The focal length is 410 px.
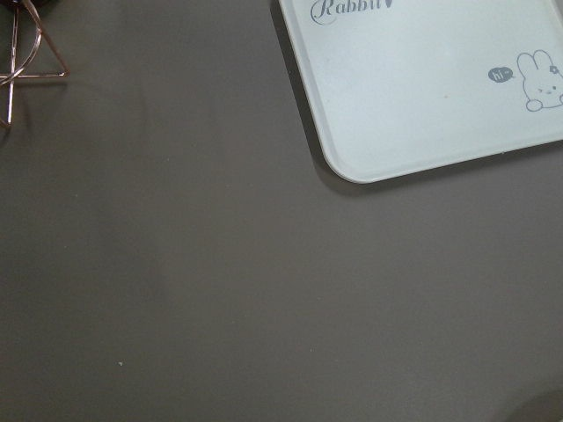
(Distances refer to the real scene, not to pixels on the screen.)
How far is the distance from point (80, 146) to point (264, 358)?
0.218 m

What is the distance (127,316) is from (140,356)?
30mm

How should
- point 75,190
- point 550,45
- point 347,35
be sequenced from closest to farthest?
point 75,190 < point 347,35 < point 550,45

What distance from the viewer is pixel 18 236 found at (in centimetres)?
30.0

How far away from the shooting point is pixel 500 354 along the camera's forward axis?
342mm

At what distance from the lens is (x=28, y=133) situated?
31.7 cm

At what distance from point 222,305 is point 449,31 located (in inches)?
13.36

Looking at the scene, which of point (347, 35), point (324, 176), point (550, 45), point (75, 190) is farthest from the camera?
point (550, 45)

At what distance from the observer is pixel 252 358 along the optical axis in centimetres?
30.9

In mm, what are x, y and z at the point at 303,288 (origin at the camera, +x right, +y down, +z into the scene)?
(18, 60, 326)

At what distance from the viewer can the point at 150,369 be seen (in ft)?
0.969

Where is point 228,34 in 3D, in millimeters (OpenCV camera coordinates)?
(-48, -159, 363)

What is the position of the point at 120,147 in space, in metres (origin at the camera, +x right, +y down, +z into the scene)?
(-0.128, -0.053, 0.326)

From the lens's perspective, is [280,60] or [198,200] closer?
[198,200]

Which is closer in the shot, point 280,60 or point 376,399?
point 376,399

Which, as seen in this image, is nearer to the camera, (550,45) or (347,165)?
(347,165)

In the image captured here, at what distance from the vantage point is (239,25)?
367 millimetres

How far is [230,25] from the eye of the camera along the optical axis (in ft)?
1.199

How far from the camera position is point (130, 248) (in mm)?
311

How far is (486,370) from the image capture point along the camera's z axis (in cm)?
33.6

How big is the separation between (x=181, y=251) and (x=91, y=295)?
0.232 feet

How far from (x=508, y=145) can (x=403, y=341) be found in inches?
8.19

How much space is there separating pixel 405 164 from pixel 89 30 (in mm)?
293
